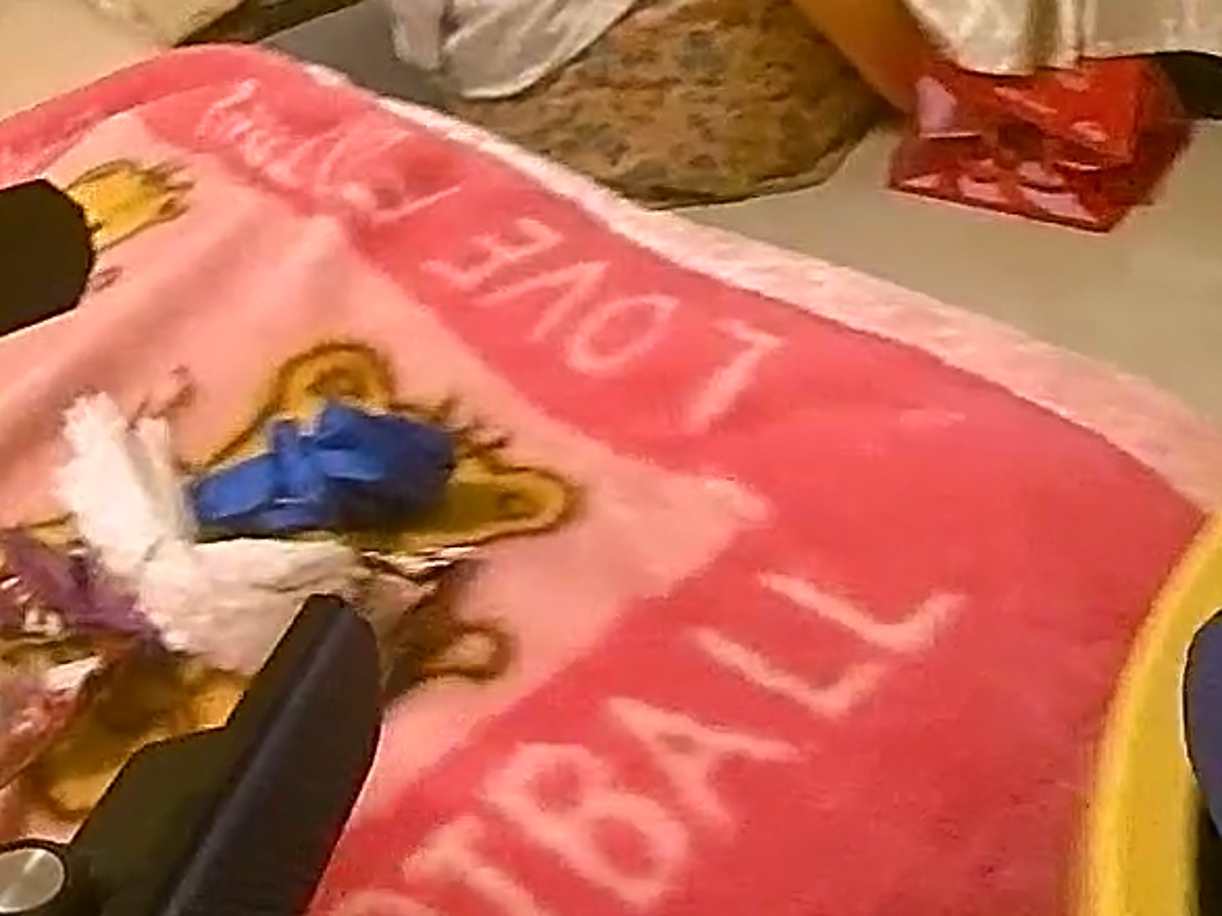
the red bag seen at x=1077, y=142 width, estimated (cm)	17.8
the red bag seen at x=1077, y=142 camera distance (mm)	1491
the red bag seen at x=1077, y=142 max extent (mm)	361
